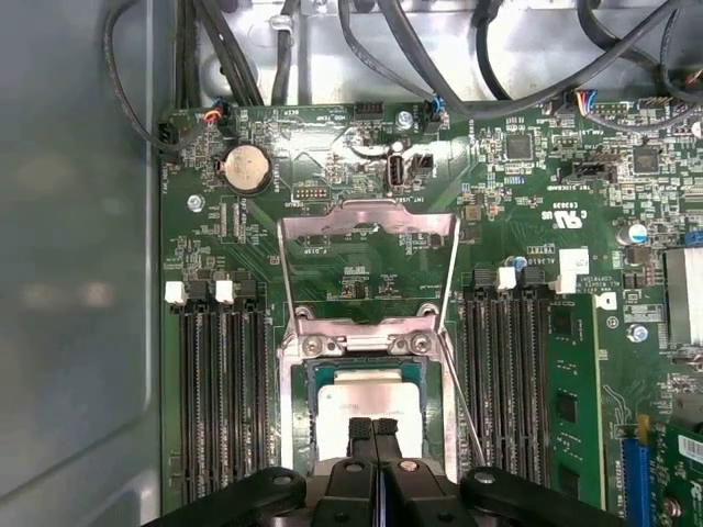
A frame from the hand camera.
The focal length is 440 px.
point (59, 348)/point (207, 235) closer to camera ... point (59, 348)
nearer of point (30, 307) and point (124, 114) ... point (30, 307)
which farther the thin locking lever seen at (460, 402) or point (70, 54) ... the thin locking lever seen at (460, 402)
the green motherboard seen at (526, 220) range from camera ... 195 mm
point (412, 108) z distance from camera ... 197 mm
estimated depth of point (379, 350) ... 189 mm
